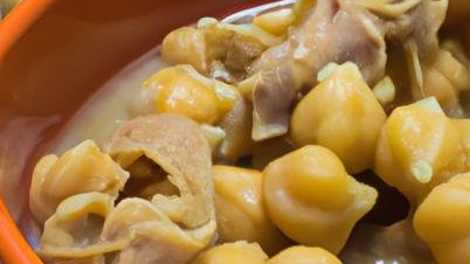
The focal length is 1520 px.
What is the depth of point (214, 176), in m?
0.180
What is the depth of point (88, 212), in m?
0.171
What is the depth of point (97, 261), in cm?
16.7
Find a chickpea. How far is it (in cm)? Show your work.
Pixel: (315, 198)
Edge pixels: (268, 165), (354, 223)
Size in pixels = √((354 - 268)² + (223 - 165)²) = 104 px
Real size ≈ 1.2 cm
Depth = focal length · real size / size in pixels = 1520 · 1.2 / 104 = 17.5 cm
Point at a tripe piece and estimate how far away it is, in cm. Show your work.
Pixel: (173, 160)
Edge pixels: (136, 118), (214, 220)
Size in pixels = √((214 - 136)² + (220 - 118)²) = 128 px
Real size ≈ 1.5 cm
Depth = focal length · real size / size in pixels = 1520 · 1.5 / 128 = 17.8 cm
